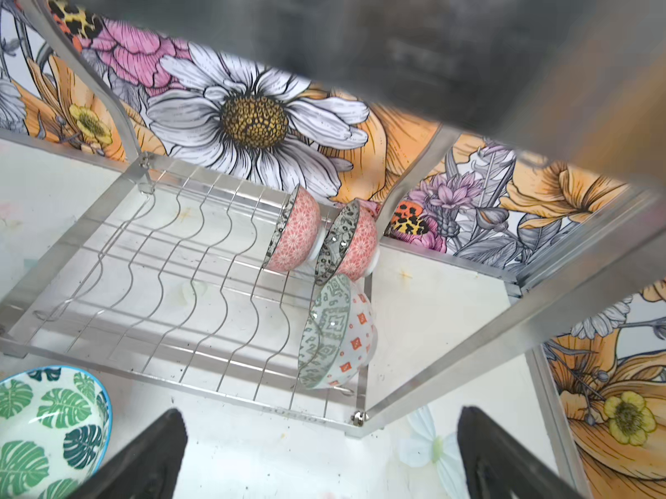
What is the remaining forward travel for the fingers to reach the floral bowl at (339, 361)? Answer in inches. 4.9
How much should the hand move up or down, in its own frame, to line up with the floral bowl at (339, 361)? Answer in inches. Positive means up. -3.8
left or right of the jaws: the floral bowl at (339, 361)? right
